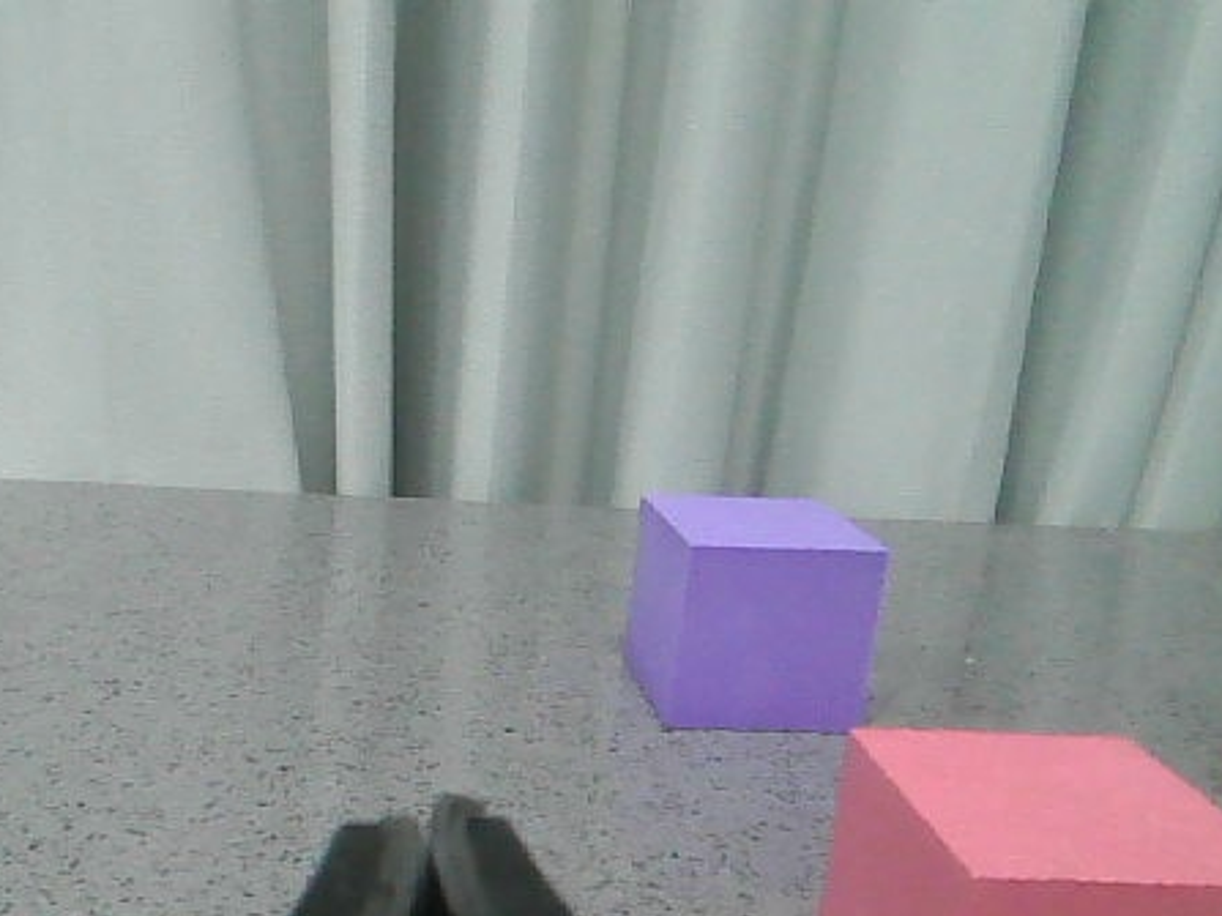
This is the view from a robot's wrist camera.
[request] Can you tell how far the purple cube is from the camera, in millimetres?
[reply] Estimated at 400 mm.
[request] how wide would u say the purple cube is
[millimetres]
[reply] Just about 80 mm.
